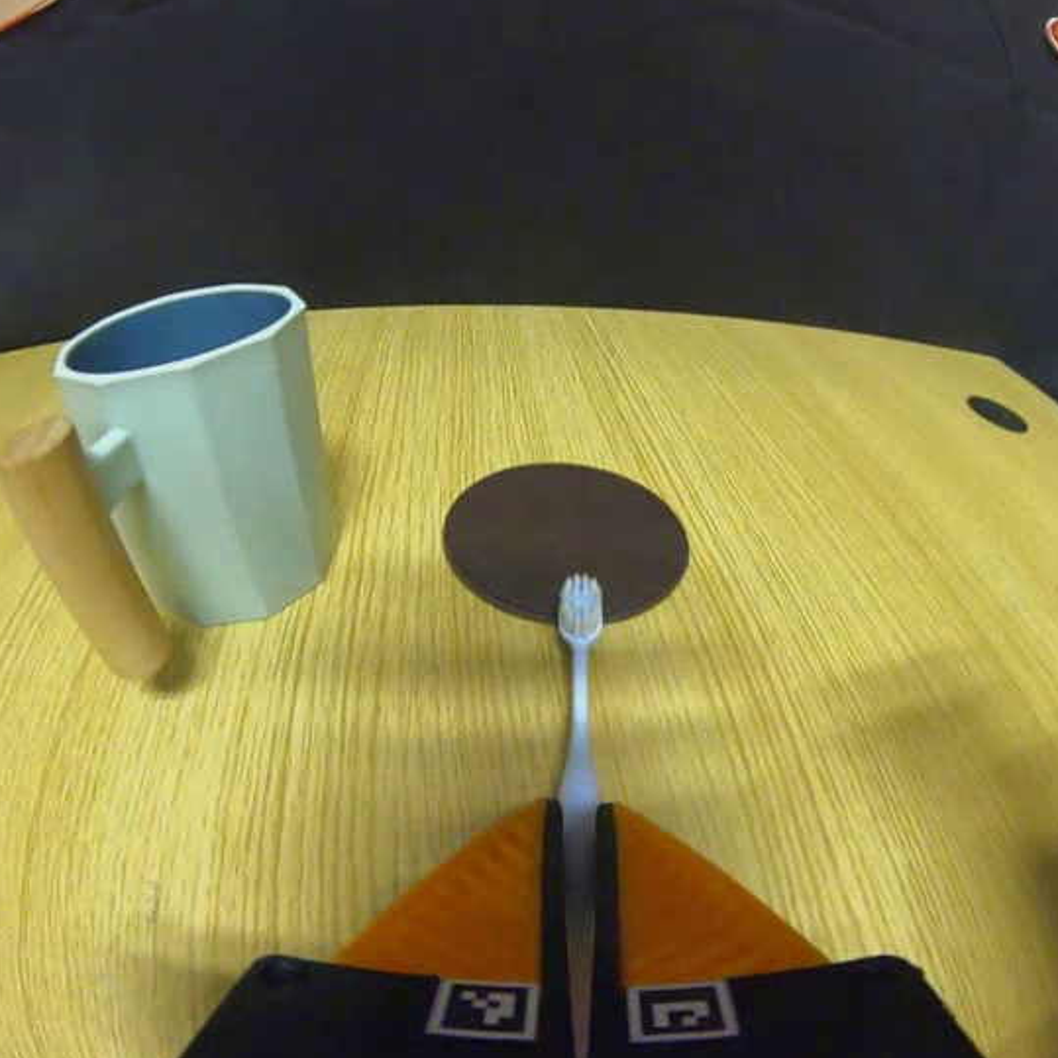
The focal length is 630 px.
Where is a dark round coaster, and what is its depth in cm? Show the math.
Position in the image: (552, 521)
Endpoints: (444, 541), (687, 541)
Size in pixels = 687 − 444 = 243 px
Physical size ≈ 9.6 cm
Distance = focal length × physical size / size in pixels = 630 × 9.6 / 243 = 24.9 cm
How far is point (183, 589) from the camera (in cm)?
18.4
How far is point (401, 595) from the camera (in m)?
0.216
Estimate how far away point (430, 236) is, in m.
0.388
